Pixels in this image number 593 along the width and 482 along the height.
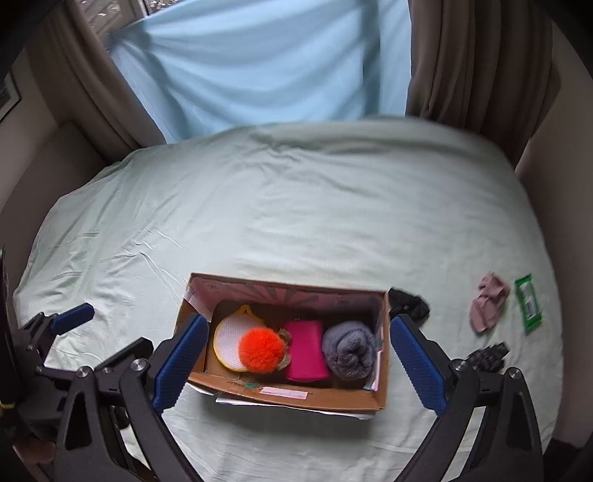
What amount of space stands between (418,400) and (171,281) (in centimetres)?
55.7

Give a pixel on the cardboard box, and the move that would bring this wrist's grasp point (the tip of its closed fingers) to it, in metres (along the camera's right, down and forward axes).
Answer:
[282, 389], offset (-0.022, 0.164, 0.163)

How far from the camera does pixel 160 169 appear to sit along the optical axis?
28.29 inches

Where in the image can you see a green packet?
(529,302)

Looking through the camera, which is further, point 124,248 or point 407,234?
point 124,248

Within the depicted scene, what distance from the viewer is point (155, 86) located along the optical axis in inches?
27.81

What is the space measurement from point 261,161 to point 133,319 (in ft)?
1.794

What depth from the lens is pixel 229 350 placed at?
0.363m

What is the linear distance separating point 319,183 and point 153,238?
1.548 ft

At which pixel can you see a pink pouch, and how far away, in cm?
(306, 350), 32.5 cm

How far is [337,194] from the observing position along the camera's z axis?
0.513m

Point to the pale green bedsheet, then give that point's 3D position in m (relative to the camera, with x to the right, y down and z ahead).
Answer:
[297, 208], at (0.002, -0.102, 0.511)

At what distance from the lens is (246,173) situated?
60.1 centimetres

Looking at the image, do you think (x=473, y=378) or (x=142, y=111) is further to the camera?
(x=142, y=111)

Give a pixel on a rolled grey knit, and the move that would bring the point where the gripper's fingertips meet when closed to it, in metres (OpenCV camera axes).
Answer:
[348,349], offset (0.070, 0.093, 0.154)

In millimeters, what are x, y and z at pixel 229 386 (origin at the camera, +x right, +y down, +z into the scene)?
(-95, 191, 278)

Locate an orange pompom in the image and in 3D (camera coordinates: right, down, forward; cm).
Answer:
[261,350], at (-5.0, 14.1, 30.7)

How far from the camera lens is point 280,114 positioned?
0.866 m

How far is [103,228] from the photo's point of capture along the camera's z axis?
0.629m

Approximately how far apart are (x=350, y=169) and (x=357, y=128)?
0.485ft

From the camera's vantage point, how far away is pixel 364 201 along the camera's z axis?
1.611 ft

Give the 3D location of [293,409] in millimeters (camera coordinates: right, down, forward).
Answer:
(-4, 259, 313)
